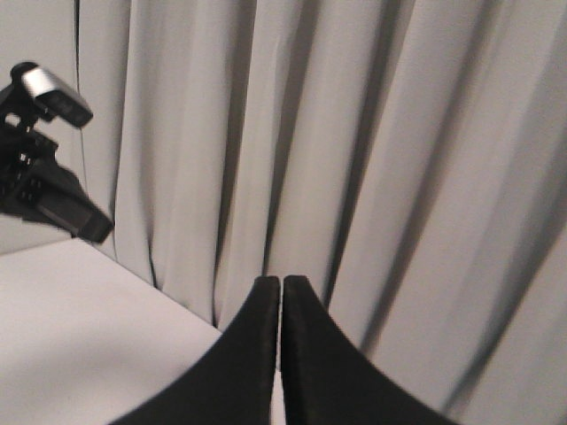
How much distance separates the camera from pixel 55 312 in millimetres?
761

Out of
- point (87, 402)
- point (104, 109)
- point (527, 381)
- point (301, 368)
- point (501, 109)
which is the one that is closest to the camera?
point (301, 368)

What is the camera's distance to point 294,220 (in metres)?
0.642

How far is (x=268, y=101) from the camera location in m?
0.612

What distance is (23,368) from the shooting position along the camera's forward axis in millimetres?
643

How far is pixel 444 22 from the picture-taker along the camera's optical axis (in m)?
0.461

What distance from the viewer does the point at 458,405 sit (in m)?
0.571

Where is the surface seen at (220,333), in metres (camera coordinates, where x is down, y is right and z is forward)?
(0.236, -0.109, 0.786)

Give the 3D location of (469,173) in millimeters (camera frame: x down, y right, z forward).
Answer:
(-31, 204, 474)

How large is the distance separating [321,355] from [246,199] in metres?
0.610

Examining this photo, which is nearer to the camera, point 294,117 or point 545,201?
point 545,201

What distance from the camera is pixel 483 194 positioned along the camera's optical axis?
0.468 meters

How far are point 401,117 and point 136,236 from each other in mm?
586

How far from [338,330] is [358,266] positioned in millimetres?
503

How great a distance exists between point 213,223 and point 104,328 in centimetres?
25.5

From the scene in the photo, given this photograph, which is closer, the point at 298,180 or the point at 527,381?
the point at 527,381

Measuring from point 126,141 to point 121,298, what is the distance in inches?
11.63

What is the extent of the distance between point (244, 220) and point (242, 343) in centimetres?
61.9

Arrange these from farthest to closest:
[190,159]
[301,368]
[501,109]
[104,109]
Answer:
1. [104,109]
2. [190,159]
3. [501,109]
4. [301,368]

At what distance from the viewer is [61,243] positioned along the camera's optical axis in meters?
0.953

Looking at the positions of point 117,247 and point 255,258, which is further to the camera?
point 117,247

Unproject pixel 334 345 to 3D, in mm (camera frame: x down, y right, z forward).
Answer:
(26, 10, 80)

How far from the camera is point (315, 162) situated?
0.586 metres
